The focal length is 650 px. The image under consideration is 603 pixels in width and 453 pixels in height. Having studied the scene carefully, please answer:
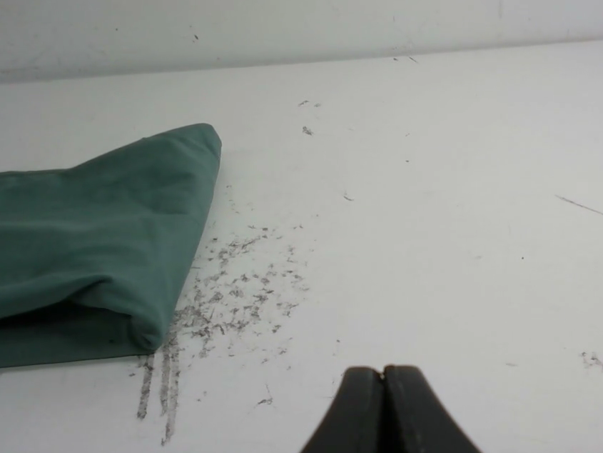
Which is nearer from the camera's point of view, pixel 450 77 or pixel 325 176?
pixel 325 176

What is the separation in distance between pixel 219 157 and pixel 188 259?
5.37 inches

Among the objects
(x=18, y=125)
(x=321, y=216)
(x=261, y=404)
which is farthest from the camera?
(x=18, y=125)

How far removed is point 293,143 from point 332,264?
0.182m

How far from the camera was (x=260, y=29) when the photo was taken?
714mm

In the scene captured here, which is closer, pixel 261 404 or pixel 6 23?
pixel 261 404

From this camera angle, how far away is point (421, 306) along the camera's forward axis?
354 millimetres

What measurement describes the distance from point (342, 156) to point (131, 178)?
0.536ft

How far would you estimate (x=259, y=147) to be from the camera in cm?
54.9

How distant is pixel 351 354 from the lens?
328mm

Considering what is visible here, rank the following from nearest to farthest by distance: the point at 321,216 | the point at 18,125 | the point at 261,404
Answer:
the point at 261,404, the point at 321,216, the point at 18,125

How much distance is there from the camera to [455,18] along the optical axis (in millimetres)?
702

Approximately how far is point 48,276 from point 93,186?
0.126 metres

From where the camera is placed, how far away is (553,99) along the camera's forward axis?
0.584 m

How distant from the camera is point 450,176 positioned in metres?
0.476

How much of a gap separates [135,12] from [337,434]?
691 millimetres

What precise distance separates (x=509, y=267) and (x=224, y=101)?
365 mm

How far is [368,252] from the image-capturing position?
0.402 m

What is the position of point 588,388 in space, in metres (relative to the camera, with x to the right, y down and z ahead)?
(0.134, 0.076, 0.292)

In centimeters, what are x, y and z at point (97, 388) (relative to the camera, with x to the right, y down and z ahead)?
(-10.0, 8.0, 32.9)

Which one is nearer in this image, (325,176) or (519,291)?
(519,291)

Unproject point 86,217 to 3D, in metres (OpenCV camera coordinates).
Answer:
(-0.135, -0.005, 0.426)

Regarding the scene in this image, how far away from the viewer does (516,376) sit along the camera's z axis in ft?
0.996
